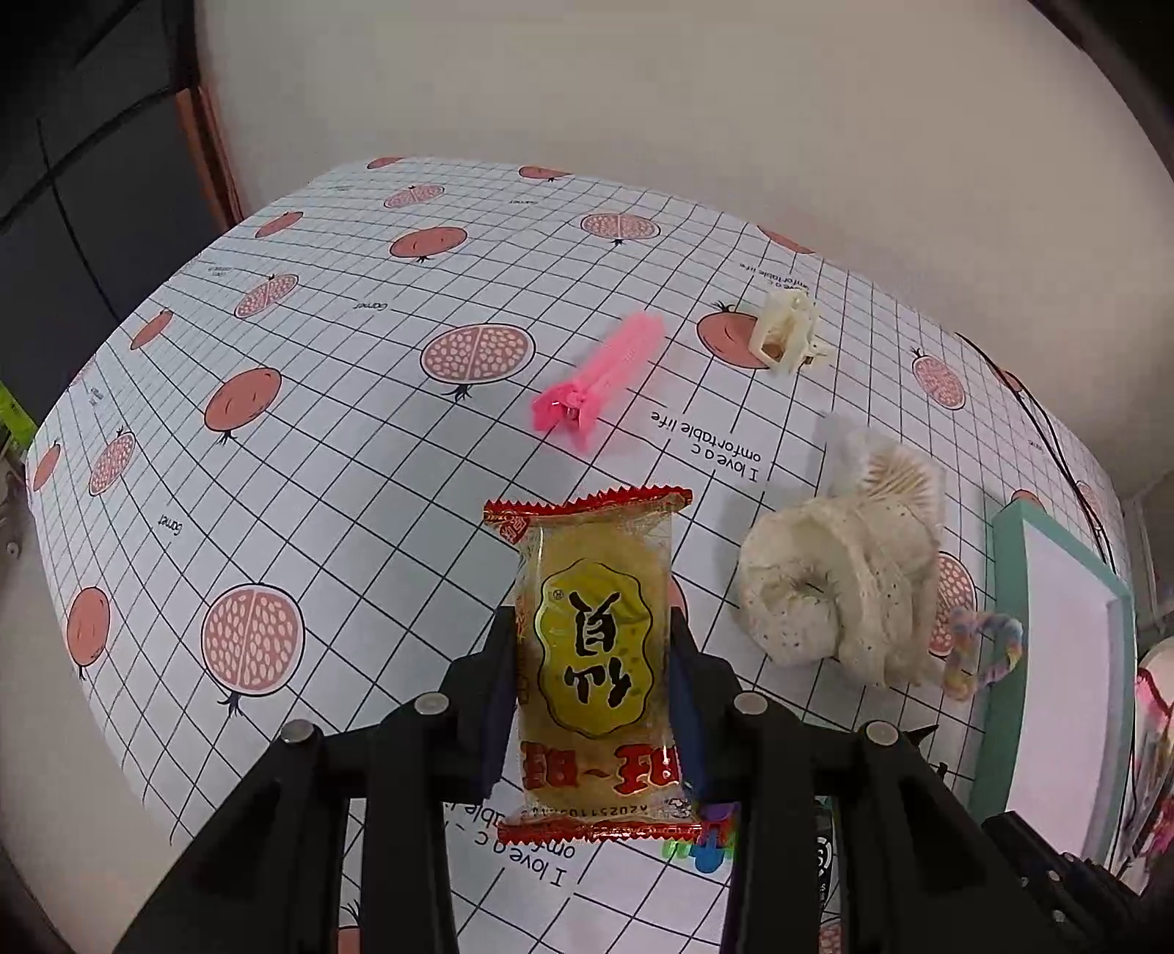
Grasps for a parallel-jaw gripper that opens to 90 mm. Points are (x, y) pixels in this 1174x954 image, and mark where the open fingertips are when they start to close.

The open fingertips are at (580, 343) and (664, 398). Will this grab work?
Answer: Yes

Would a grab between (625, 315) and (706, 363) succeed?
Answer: No

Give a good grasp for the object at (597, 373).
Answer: [[564, 363], [650, 407]]

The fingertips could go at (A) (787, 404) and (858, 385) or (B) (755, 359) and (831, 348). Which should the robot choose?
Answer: B

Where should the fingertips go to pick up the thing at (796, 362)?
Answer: [[754, 310], [826, 382]]

